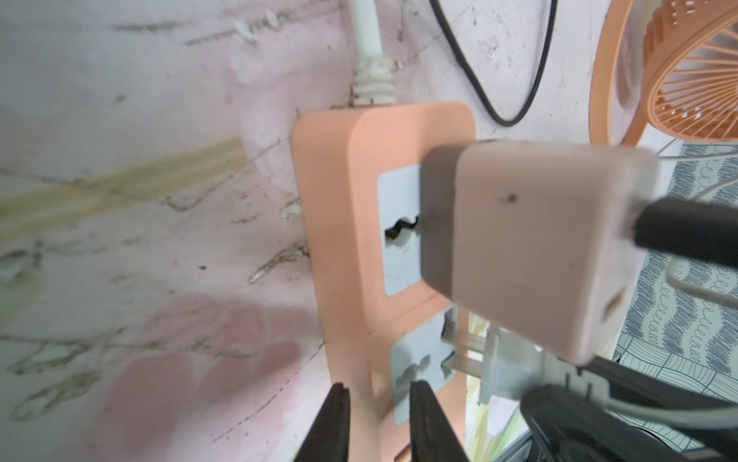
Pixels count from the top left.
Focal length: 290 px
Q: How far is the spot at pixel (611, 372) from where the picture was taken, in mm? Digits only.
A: 88
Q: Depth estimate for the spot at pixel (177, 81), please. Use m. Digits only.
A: 0.070
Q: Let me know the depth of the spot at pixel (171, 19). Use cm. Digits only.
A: 6.7
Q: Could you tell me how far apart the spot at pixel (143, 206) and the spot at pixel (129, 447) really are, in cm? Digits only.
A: 6.2
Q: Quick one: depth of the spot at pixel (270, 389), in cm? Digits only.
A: 10.3
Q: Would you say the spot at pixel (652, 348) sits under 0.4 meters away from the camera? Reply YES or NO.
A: NO.
